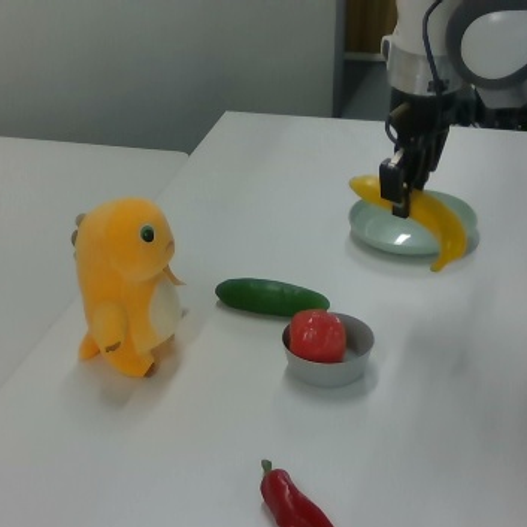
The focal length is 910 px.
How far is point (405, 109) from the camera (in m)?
1.078
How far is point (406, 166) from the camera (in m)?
1.130
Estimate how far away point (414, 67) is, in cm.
103.2
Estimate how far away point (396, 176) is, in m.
1.105
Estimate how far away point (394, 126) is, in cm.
110.2
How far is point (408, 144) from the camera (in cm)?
110.0
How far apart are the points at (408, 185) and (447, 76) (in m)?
0.153
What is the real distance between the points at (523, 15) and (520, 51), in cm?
3.3
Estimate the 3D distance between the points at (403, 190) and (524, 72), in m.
0.247
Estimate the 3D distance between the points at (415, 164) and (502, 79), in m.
0.219
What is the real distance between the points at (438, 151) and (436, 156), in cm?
0.6
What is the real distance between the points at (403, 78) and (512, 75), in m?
0.162
